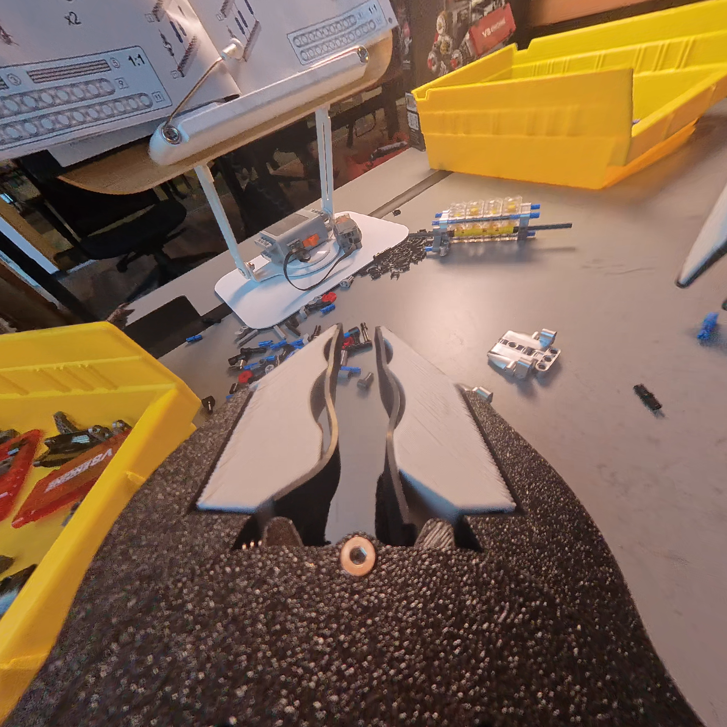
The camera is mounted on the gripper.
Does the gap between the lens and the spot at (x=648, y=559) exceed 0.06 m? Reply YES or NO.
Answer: YES
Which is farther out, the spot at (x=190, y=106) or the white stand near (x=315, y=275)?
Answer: the white stand near (x=315, y=275)
